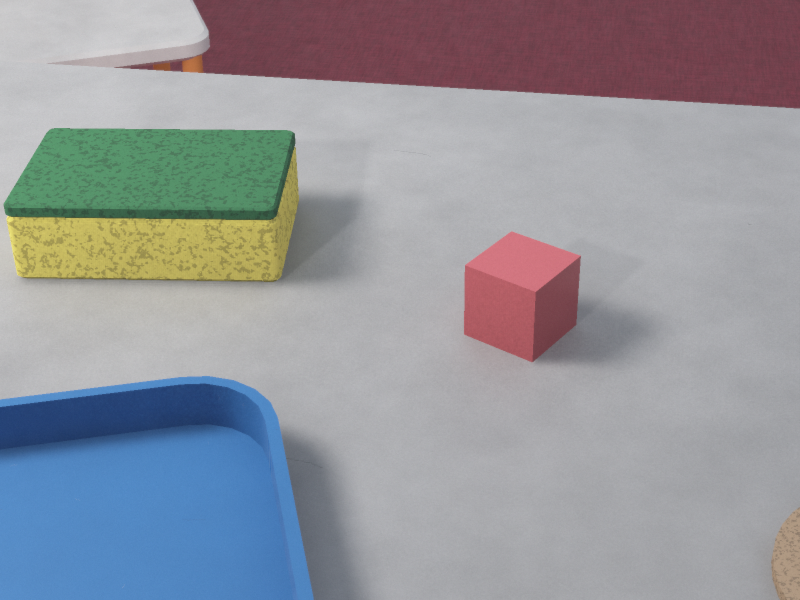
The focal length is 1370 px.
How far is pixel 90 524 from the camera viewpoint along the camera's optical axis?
455 millimetres

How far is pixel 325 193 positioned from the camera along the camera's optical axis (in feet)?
2.14

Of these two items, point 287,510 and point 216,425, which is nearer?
point 287,510

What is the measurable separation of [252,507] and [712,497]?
156 mm

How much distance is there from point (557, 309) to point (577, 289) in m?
0.01

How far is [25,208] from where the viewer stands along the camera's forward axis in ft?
1.87

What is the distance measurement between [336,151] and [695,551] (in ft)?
1.04

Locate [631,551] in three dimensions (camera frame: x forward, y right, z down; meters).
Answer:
(0.445, 0.075, 0.082)

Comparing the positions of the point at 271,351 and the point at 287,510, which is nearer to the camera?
the point at 287,510

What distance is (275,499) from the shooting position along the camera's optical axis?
46.4cm

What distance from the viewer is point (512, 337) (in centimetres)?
53.5

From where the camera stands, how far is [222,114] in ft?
2.39

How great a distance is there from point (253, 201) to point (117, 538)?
0.566ft

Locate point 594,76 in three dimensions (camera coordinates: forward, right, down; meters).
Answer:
(2.869, 0.407, -0.467)

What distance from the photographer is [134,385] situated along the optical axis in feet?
1.60

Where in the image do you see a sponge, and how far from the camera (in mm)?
(155, 205), 569 mm

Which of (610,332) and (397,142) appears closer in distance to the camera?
(610,332)

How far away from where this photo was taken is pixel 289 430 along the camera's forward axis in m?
0.50
